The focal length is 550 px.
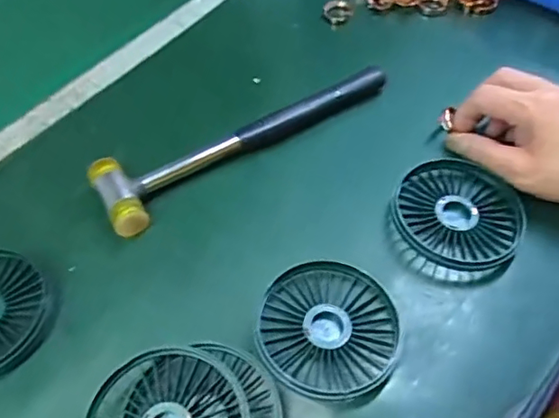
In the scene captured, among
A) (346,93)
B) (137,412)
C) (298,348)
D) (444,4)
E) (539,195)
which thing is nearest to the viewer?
(137,412)

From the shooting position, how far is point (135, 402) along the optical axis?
303 millimetres

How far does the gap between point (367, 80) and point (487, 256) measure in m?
0.168

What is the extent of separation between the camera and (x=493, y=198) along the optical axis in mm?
390

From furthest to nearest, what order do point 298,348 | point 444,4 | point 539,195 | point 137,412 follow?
point 444,4
point 539,195
point 298,348
point 137,412

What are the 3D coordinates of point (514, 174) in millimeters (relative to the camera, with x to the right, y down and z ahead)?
(159, -24, 371)

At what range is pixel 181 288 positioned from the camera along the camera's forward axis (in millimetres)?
361

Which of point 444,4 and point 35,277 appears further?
point 444,4

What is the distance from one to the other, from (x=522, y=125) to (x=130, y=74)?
12.66 inches

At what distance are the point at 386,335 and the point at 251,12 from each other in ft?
1.056

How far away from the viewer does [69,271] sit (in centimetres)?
36.8

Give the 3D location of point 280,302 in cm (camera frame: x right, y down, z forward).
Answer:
(0.1, 5.9, 34.3)

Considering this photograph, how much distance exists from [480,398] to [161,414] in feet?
0.597

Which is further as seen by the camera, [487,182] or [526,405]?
[487,182]

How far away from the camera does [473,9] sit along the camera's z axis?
49.7 cm

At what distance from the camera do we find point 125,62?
19.17 inches

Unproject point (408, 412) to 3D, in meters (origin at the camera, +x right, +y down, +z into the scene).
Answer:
(0.075, 0.117, 0.316)

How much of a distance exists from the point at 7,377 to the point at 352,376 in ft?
0.678

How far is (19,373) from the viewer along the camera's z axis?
0.329 meters

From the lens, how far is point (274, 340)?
0.331 metres

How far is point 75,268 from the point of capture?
36.9 centimetres

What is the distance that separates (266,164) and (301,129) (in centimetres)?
4.0

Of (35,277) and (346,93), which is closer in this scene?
(35,277)
